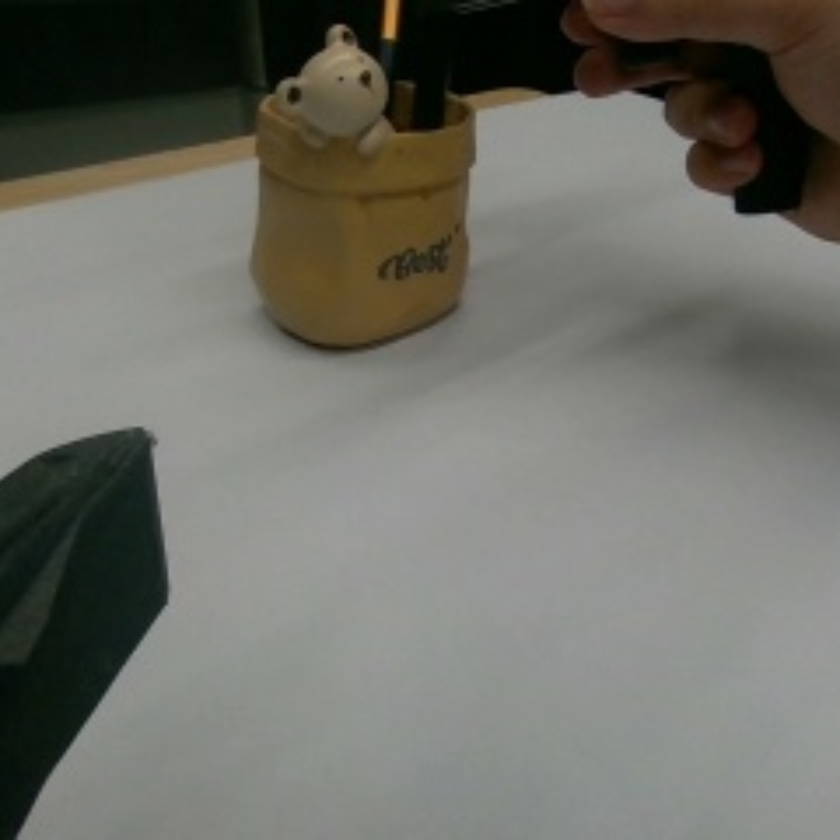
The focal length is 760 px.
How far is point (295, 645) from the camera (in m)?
0.18
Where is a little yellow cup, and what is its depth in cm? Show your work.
Pixel: (362, 239)
Edge pixels: (359, 345), (368, 55)
Size in pixels = sqrt((368 - 359)^2 + (345 - 55)^2) = 290 px
Actual size ≈ 9.6 cm
Distance = focal length * actual size / size in pixels = 760 * 9.6 / 290 = 25.2 cm
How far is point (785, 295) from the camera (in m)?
0.34
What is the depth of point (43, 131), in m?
1.51
